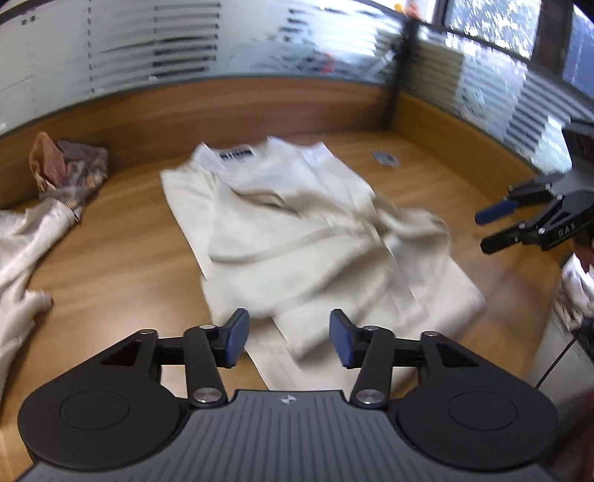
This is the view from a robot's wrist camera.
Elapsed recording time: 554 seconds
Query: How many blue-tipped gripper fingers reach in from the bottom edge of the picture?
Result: Two blue-tipped fingers reach in from the bottom edge.
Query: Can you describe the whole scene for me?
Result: A white garment lies loosely folded on a wooden surface with a raised wooden edge, and more fabric is bunched at the left. Black gripper parts with blue tips reach in from the bottom, and another black gripper is at the right. Behind the wooden edge are panels with horizontal stripes.
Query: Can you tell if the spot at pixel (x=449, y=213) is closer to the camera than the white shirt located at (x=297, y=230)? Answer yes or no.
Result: No.
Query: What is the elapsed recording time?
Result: 554 seconds
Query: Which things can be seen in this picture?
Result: A white garment, other crumpled fabric, a wooden surface, black grippers with blue tips, and striped panels are in view.
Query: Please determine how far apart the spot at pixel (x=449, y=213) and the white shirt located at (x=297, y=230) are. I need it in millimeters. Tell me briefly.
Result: Straight line: 267 millimetres.
